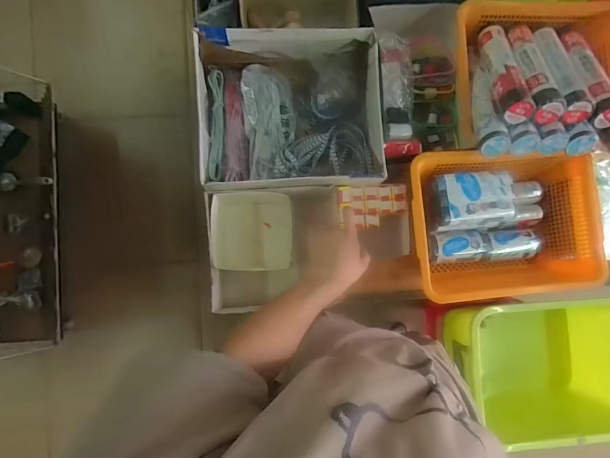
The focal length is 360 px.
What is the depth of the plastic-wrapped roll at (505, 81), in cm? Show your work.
Edge pixels: (484, 28), (521, 123)
Physical size ~ 19.1 cm
Size in pixels = sqrt((521 - 484)**2 + (123 - 28)**2) = 102 px
Depth = focal length * physical size / size in pixels = 360 * 19.1 / 102 = 67.4 cm
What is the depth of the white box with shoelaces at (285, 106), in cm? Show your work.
Edge pixels: (196, 109), (381, 109)
Physical size ~ 36.6 cm
Size in pixels = 381 - 196 = 185 px
Depth = focal length * physical size / size in pixels = 360 * 36.6 / 185 = 71.2 cm
